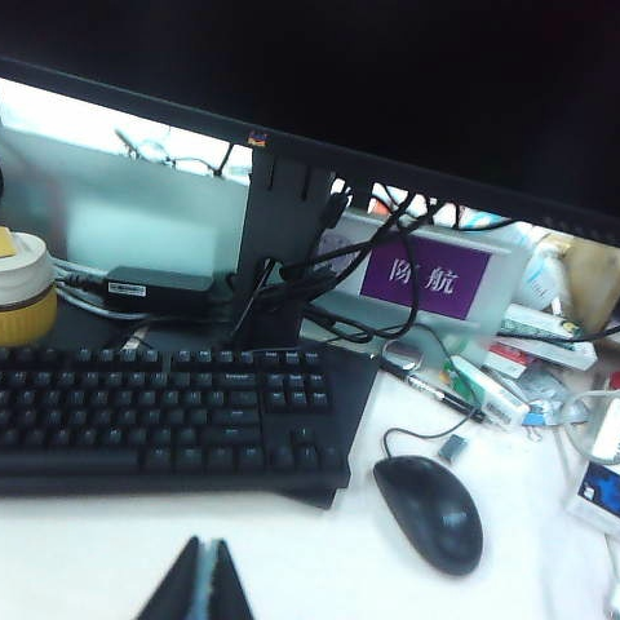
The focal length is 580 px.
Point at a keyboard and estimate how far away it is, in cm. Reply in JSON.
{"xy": [25, 420], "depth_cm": 46.5}
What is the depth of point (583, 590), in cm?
45.1
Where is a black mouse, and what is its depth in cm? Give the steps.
Position in the image: (432, 506)
Edge pixels: (403, 529), (467, 491)
Span in pixels = √((467 - 403)² + (529 - 491)²) = 74 px
True span ≈ 6.0 cm
Distance from the camera = focal length · true span / span in pixels = 580 · 6.0 / 74 = 47.0 cm
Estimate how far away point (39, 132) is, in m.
0.650
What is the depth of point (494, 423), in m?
0.595
